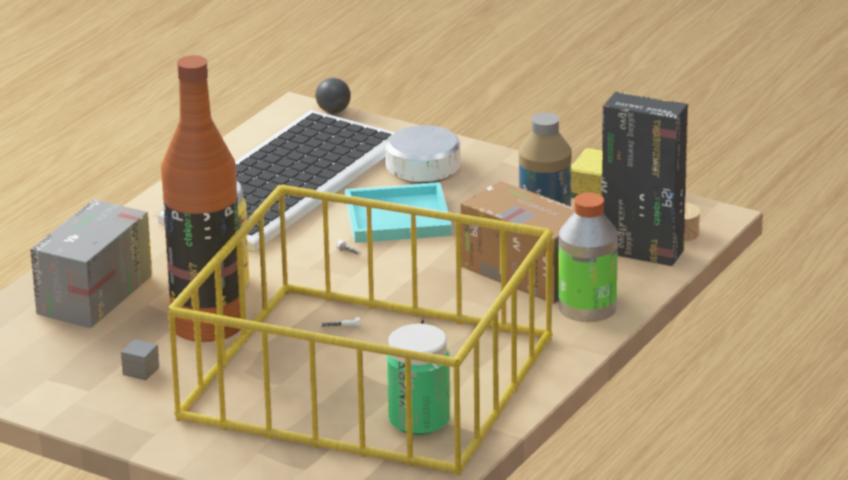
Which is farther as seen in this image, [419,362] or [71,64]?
[71,64]

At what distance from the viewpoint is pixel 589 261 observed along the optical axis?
3085mm

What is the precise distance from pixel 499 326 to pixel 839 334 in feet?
5.318

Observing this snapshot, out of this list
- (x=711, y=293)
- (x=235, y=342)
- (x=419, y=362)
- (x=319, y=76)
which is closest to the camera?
(x=419, y=362)

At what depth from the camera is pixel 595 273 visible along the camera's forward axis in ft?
10.146

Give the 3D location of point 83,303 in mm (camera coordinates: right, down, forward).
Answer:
(-353, 66, 3114)

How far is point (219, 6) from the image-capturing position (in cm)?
574.0

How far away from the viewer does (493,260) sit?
3.188m

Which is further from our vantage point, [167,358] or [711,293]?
[711,293]

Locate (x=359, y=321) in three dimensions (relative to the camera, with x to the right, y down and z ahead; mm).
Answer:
(-67, 84, 3113)

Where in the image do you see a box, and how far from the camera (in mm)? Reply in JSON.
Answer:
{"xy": [645, 175], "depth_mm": 3181}

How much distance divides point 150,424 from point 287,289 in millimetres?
282

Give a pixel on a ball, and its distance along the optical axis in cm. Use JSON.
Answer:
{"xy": [333, 95], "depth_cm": 353.2}

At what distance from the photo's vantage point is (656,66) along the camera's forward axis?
5.473m

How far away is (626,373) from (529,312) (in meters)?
1.533

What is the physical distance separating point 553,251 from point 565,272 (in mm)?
30

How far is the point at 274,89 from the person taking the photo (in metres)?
5.416

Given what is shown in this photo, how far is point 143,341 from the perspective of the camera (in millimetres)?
3046

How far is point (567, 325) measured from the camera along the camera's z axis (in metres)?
3.115
